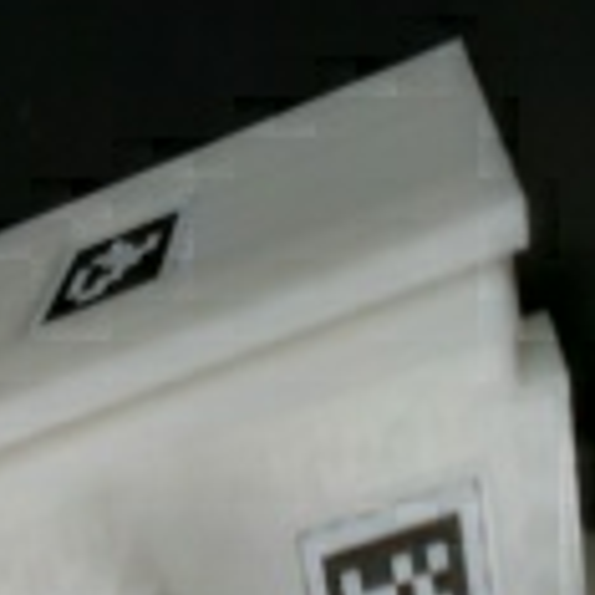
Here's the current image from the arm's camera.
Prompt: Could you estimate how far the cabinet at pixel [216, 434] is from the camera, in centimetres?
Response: 11.2 centimetres.

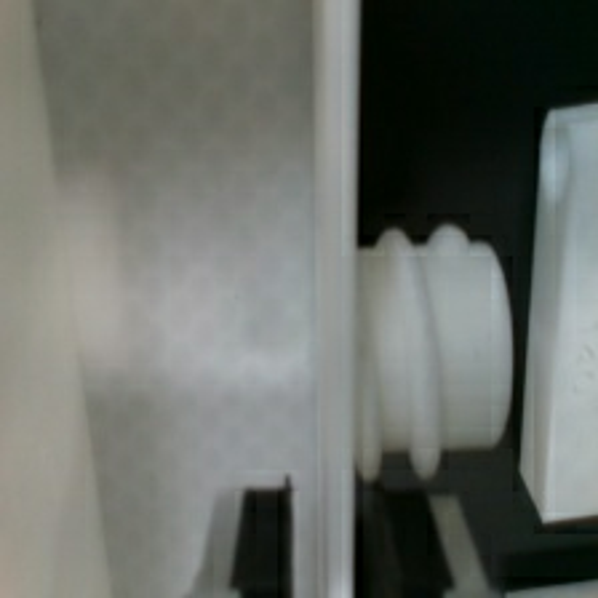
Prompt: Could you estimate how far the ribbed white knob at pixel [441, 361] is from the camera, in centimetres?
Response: 6.4 centimetres.

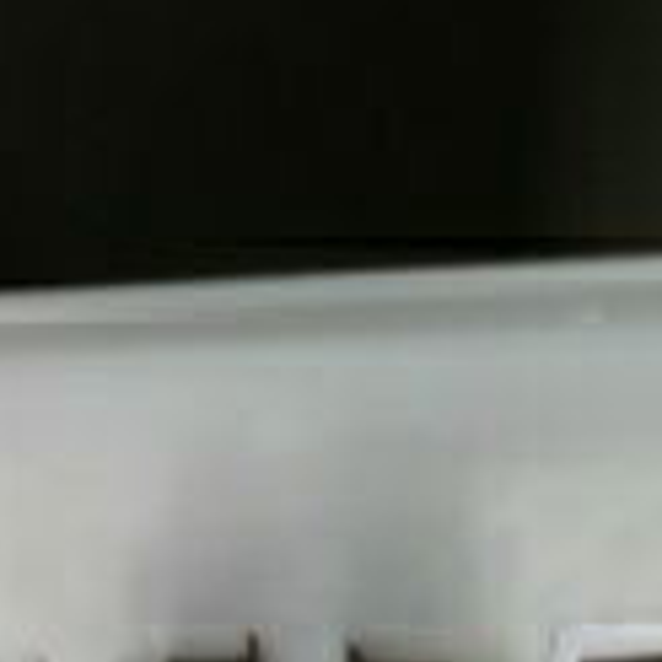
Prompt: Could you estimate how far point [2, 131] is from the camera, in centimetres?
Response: 12.8 centimetres.

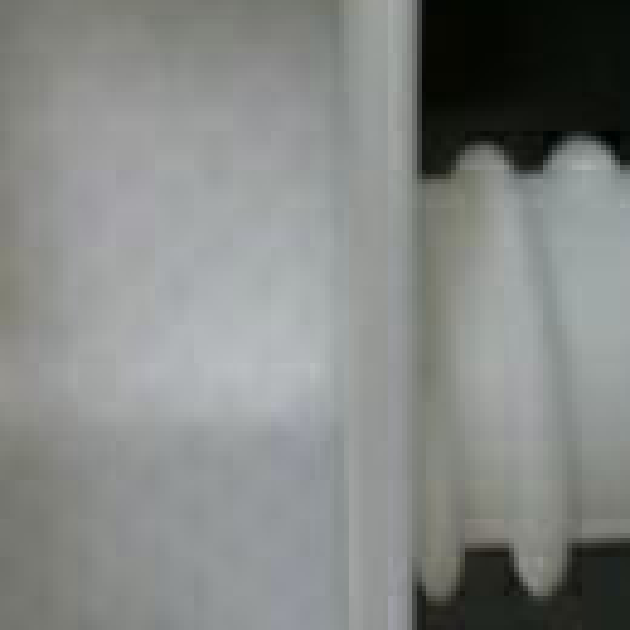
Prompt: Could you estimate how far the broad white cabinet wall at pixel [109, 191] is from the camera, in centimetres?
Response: 10.0 centimetres.

